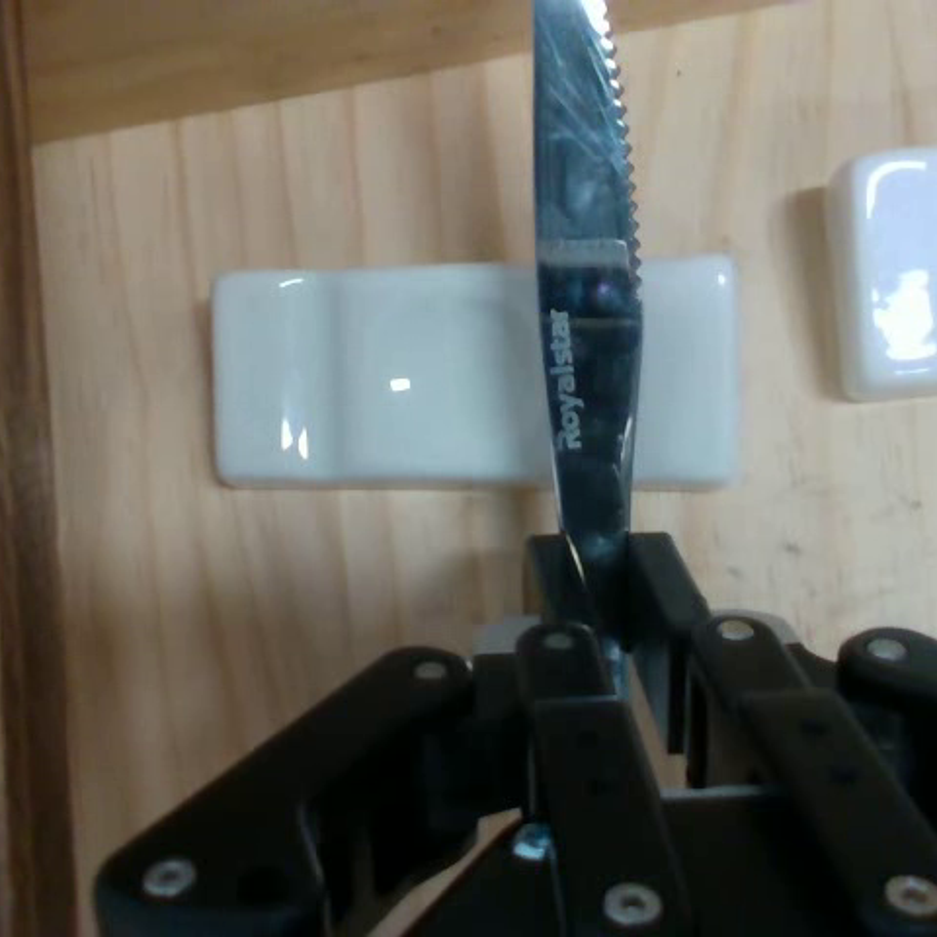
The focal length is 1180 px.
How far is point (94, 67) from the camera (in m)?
0.240
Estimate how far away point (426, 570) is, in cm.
24.3
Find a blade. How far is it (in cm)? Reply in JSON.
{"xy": [586, 209], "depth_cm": 18.3}
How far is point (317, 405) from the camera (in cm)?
23.5
